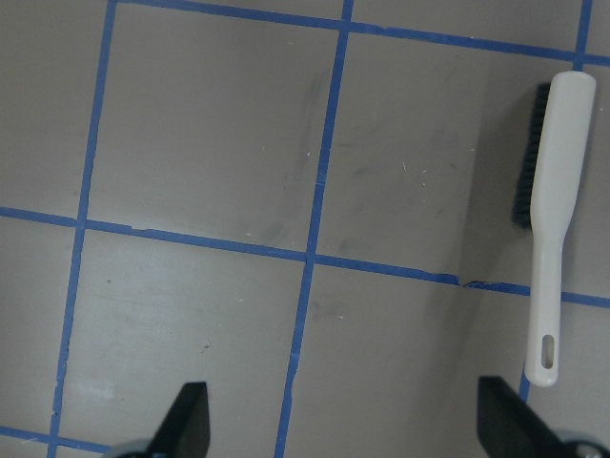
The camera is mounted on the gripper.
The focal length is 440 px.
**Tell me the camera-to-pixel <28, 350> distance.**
18.6 inches.

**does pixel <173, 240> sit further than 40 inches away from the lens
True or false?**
False.

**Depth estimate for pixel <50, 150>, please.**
18.2 inches.

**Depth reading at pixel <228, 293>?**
18.2 inches.

